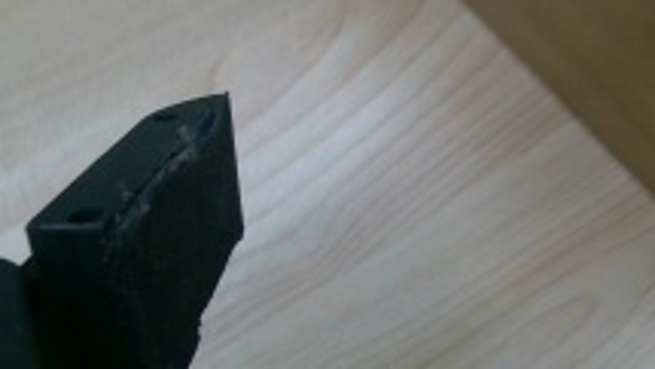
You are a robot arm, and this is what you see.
- How far from the camera would you say the box wall located at (574, 16) is? Tell me briefly.
- 17.7 centimetres, roughly.
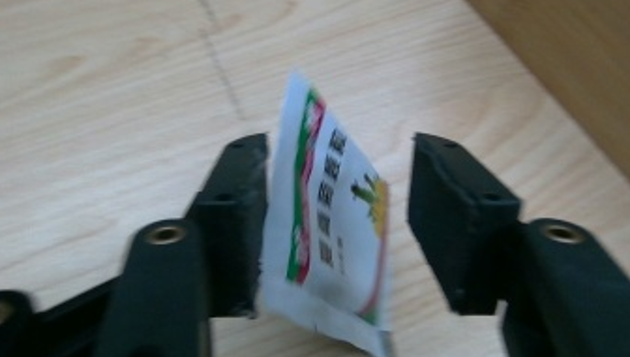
- How far from the camera would you say point (542, 147) is? Tell me briefly.
- 19.4 centimetres, roughly.
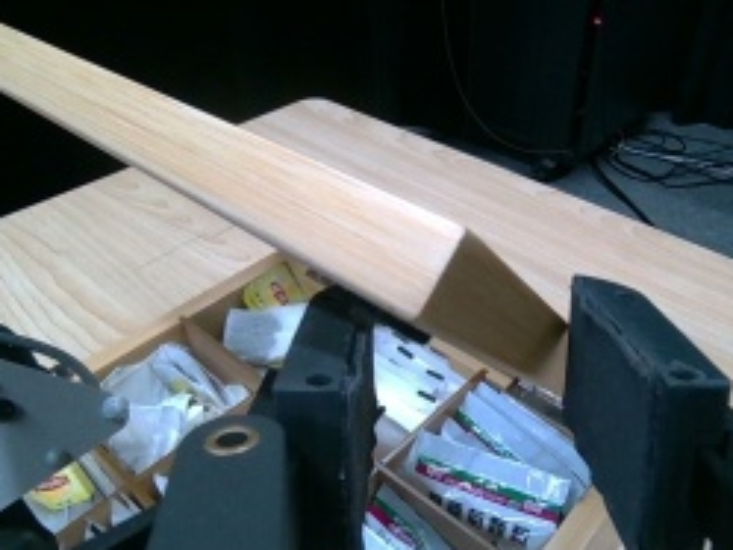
- How far from the camera would you say point (310, 466) is? Tell me briefly.
- 7.5 centimetres, roughly.
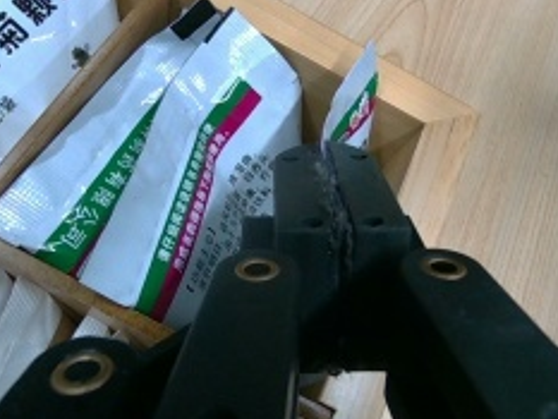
- How far from the camera would you say the sachet located at (353, 104) is? Tell me briefly.
- 10.7 centimetres, roughly.
